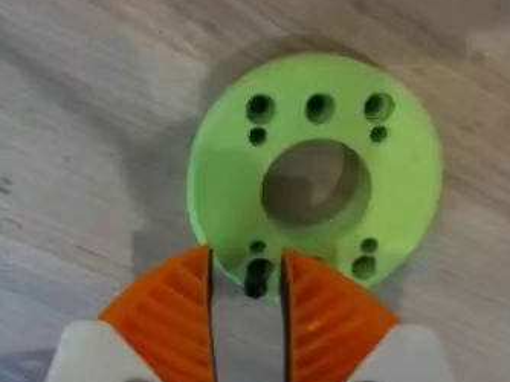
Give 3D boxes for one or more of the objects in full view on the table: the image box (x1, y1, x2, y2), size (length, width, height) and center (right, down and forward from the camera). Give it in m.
green ring disc: [186, 53, 443, 296]; [0.086, 0.078, 0.021]; [0.020, -0.007, 0.203] m

